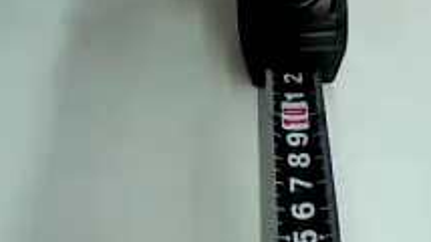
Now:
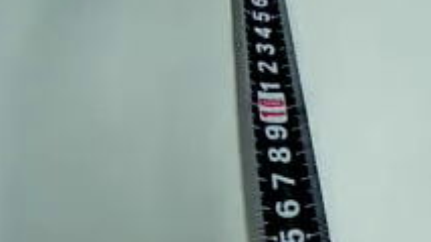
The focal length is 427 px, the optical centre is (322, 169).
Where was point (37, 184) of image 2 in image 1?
out of view
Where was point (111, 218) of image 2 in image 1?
out of view
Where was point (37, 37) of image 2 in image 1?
[17, 218]
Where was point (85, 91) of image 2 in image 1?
out of view
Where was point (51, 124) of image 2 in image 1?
out of view
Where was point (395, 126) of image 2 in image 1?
out of view
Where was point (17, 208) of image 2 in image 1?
out of view
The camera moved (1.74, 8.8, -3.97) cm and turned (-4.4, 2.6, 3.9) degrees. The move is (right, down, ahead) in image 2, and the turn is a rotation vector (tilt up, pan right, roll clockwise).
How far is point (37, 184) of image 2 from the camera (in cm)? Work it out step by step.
In image 1: out of view, so can't triangulate
Depth ≈ 14.7 cm
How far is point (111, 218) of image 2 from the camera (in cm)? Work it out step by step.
In image 1: out of view, so can't triangulate
Depth ≈ 14.4 cm
